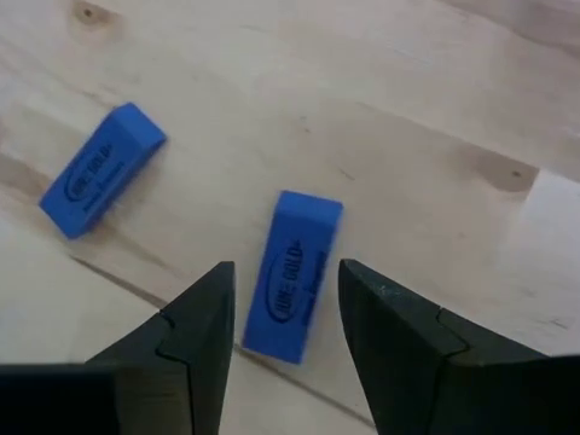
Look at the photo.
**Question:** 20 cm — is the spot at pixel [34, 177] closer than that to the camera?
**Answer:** yes

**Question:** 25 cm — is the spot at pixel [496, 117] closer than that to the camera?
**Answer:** yes

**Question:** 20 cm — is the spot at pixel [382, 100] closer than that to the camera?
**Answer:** yes

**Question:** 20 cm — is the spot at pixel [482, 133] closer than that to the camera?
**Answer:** yes

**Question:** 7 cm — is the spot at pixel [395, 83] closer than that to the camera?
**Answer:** no

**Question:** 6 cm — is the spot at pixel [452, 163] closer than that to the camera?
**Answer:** no

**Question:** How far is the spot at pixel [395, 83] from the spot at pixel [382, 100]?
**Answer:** Just about 0.6 cm.

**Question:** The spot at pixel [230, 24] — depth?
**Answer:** About 12.6 cm.

